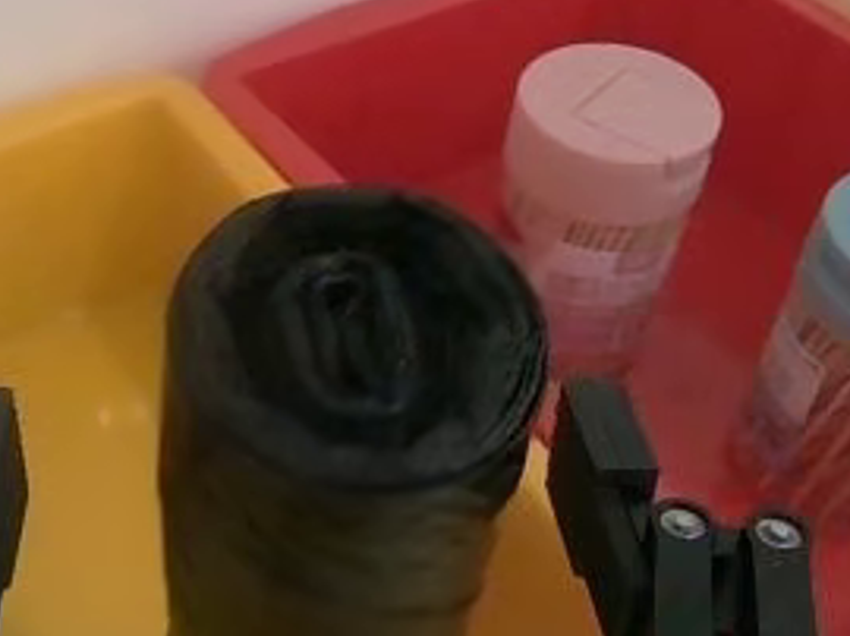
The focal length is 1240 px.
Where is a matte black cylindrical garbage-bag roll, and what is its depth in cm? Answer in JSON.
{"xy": [351, 347], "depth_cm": 13.7}
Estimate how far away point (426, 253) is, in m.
0.15
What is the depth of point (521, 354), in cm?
13.7
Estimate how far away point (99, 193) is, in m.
0.34
